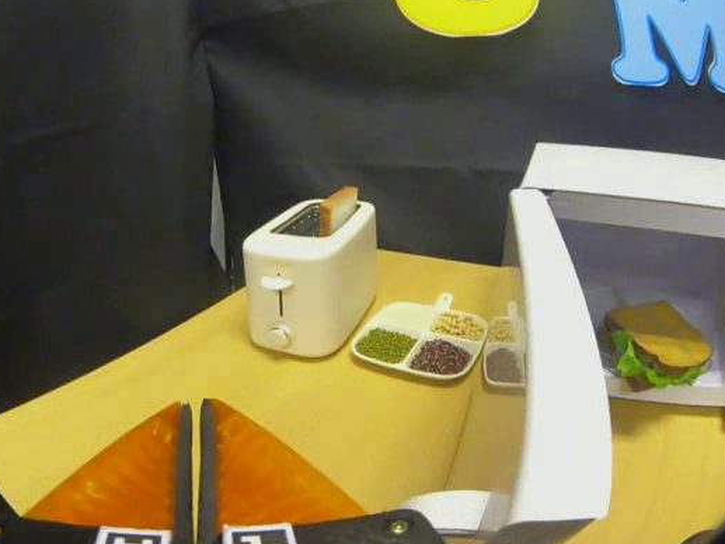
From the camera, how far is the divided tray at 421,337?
approx. 575 mm

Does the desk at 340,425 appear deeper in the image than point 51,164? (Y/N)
N

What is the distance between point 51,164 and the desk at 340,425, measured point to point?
approx. 661 mm

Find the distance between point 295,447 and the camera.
approx. 407 mm

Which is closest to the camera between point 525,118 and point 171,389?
point 171,389

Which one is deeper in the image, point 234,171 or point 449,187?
point 234,171

